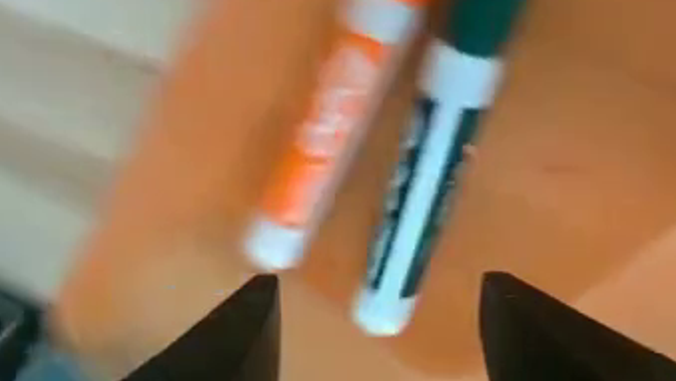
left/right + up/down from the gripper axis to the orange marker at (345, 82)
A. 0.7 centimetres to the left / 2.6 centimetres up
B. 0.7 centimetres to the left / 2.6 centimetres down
A
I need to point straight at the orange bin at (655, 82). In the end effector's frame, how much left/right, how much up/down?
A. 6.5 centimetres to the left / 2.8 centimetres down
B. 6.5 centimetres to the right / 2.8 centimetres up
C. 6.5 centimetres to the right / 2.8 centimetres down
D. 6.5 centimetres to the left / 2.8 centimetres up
B
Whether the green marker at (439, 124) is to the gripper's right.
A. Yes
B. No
A
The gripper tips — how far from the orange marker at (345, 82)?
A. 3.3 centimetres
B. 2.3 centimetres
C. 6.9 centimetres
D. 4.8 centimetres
C
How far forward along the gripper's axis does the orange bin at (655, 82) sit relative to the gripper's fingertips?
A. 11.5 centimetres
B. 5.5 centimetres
B
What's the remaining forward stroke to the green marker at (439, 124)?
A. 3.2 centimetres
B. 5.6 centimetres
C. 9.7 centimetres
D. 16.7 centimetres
B
